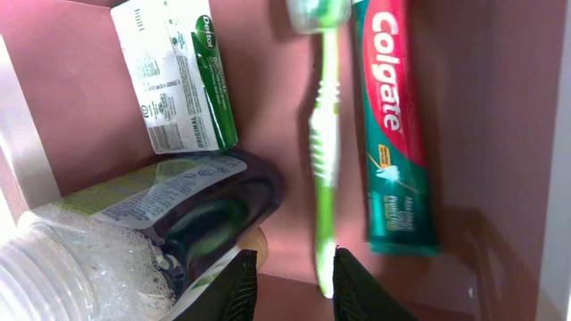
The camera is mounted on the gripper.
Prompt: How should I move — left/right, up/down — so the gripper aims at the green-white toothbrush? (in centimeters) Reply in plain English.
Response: Needs 1.4 cm right and 7.3 cm up to point at the green-white toothbrush.

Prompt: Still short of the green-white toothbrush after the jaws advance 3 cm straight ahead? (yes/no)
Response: yes

